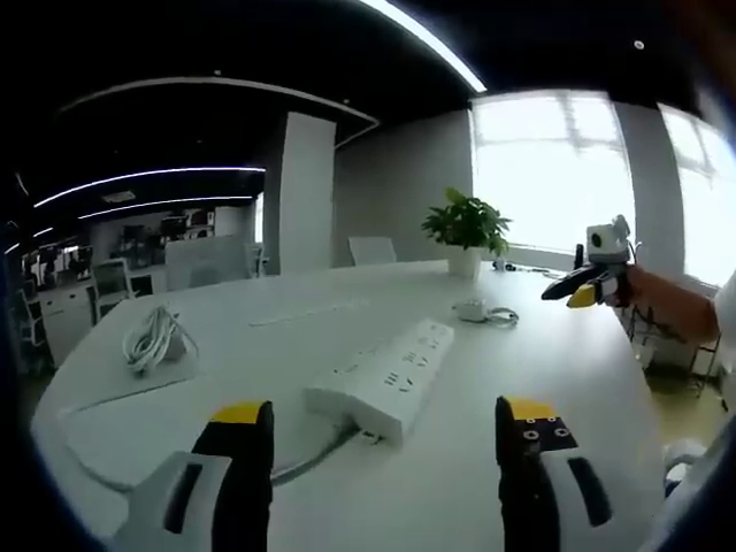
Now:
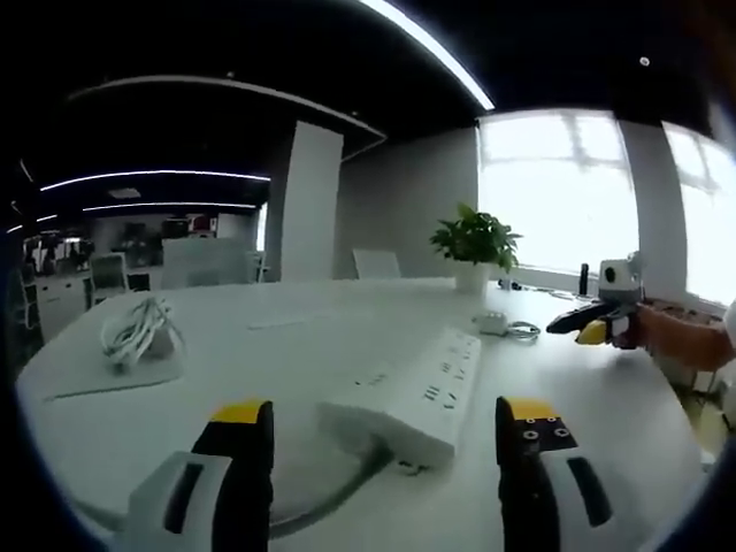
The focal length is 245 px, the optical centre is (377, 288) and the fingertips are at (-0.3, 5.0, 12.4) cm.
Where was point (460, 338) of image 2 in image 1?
[433, 328]
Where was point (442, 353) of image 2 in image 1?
[411, 343]
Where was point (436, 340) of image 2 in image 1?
[411, 330]
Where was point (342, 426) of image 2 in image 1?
[320, 405]
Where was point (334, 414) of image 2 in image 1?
[315, 396]
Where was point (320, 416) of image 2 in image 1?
[305, 398]
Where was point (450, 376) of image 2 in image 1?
[414, 364]
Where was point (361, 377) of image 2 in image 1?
[341, 366]
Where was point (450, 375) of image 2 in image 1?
[414, 363]
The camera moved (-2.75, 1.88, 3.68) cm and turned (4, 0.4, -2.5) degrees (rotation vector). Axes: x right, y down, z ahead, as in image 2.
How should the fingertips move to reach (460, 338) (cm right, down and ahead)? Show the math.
Same point in image 1: (433, 328)
Lens distortion: too large to triangulate
Estimated depth ~ 25.2 cm
Right of the camera ~ 9.0 cm
Down from the camera ~ 5.4 cm
Offset = (right, down, depth) - fingertips = (9.0, 5.4, 25.2) - (-0.3, 5.0, 12.4) = (9.3, 0.4, 12.8) cm
If I closed now, would that point be between the fingertips? no
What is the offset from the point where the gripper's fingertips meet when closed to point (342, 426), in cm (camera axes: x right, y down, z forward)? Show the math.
Same point in image 1: (320, 405)
Lens distortion: too large to triangulate
Estimated depth ~ 13.2 cm
Right of the camera ~ -2.2 cm
Down from the camera ~ 8.4 cm
Offset = (right, down, depth) - fingertips = (-2.2, 8.4, 13.2) - (-0.3, 5.0, 12.4) = (-1.9, 3.4, 0.8) cm
If I closed now, would that point be between the fingertips? no
